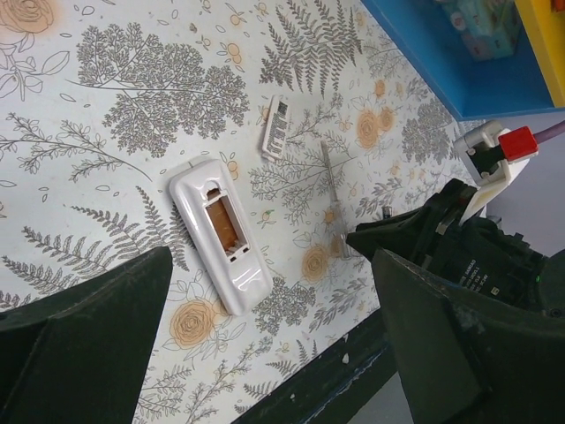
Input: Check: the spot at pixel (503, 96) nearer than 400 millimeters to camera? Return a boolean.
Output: false
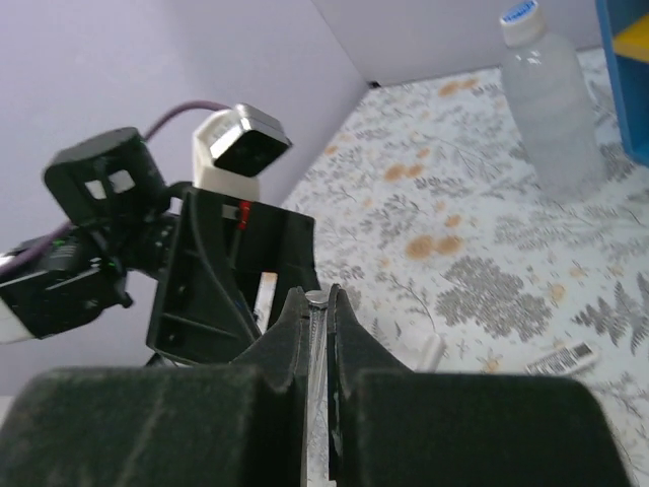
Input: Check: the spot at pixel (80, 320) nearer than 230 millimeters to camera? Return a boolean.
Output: false
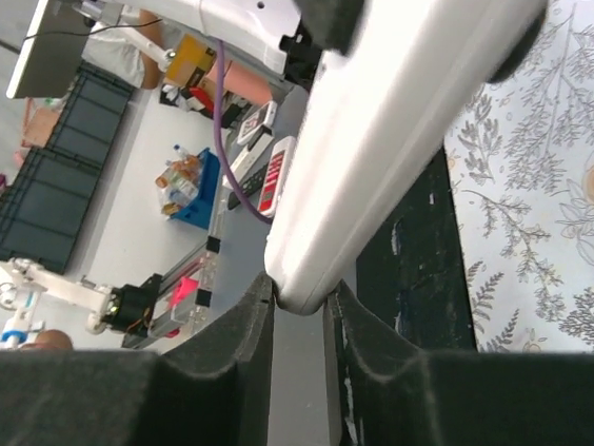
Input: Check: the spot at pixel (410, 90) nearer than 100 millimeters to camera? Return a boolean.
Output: true
